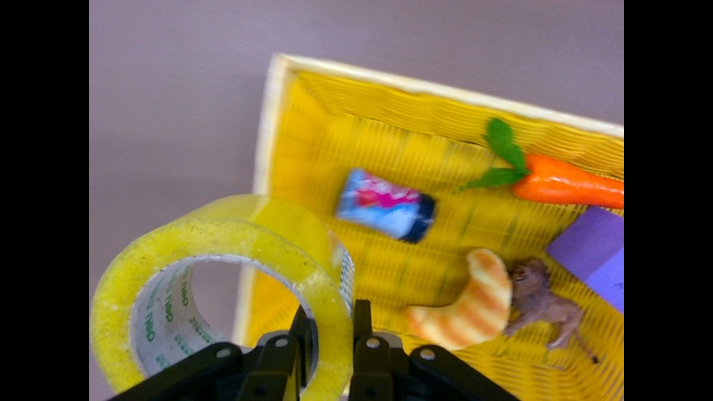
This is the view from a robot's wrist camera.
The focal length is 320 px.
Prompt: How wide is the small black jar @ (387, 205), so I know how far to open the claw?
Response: 41 mm

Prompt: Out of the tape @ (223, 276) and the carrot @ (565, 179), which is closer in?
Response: The carrot

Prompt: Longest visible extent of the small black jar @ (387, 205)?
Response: 79 mm

